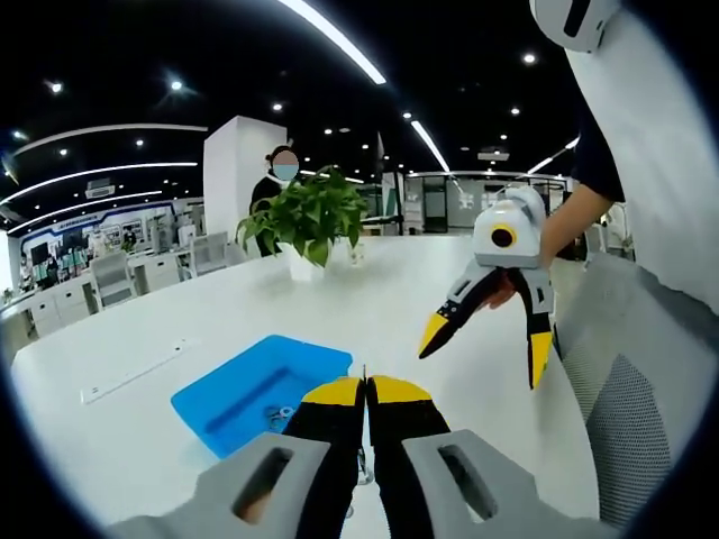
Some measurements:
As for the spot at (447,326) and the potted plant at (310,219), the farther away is the potted plant at (310,219).
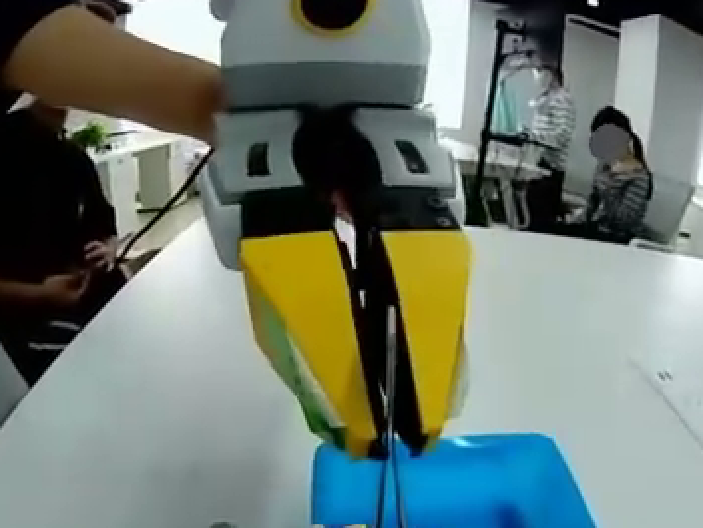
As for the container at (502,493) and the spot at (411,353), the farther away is the container at (502,493).
